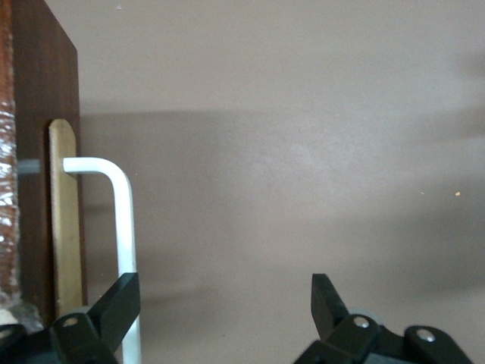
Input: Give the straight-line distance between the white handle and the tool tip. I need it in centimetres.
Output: ~10.5cm.
